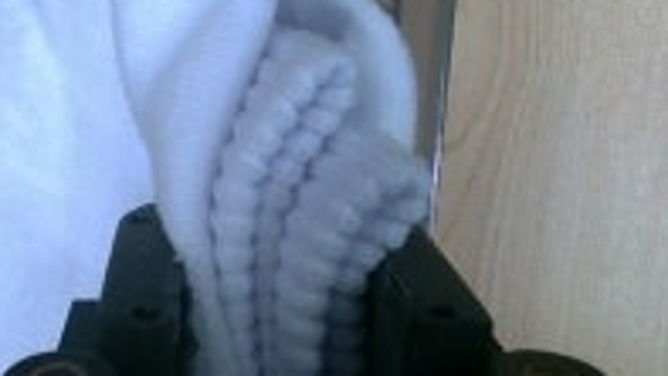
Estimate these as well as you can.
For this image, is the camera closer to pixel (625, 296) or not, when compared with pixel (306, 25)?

No.

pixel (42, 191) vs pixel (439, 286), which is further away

Pixel (42, 191).

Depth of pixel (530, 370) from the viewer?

Roughly 7.8 cm.

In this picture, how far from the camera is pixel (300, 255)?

Roughly 8.8 cm.

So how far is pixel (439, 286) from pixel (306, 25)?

Roughly 4.1 cm.

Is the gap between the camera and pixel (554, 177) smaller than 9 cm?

No.

